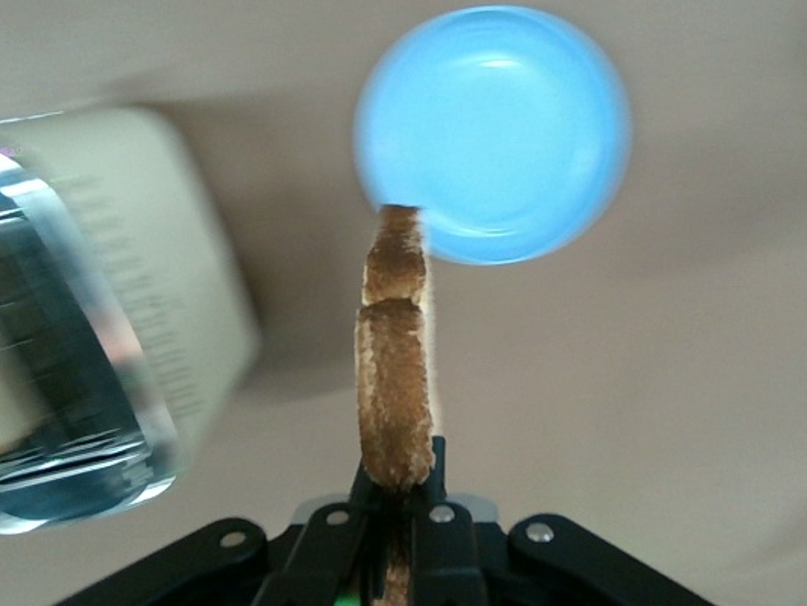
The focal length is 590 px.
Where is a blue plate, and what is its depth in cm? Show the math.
Location: (493, 126)
Opposite edges: (492, 6), (492, 263)
Size in the image = 263 − 6 = 257 px
True size ≈ 20.0 cm
Depth = focal length × true size / size in the image = 590 × 20.0 / 257 = 45.9 cm
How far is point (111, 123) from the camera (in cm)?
40.3
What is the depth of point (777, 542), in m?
0.61
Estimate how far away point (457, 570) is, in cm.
9.4
